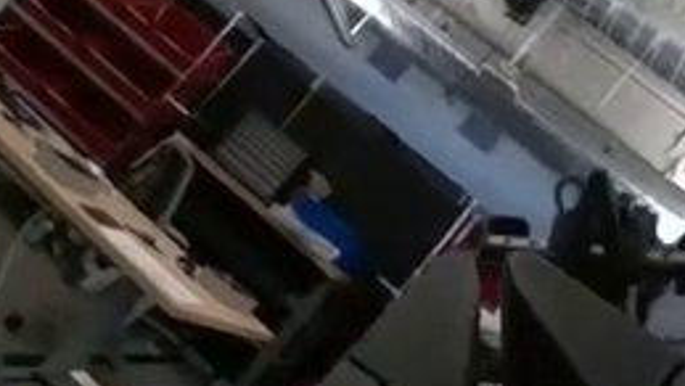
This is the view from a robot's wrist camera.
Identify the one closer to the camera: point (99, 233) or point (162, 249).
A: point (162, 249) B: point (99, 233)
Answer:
B
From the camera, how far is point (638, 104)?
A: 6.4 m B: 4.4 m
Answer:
B
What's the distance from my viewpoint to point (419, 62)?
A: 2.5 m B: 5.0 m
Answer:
B
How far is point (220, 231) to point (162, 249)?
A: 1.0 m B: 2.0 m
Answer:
B
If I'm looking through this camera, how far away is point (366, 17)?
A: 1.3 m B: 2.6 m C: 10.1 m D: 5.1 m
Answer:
D
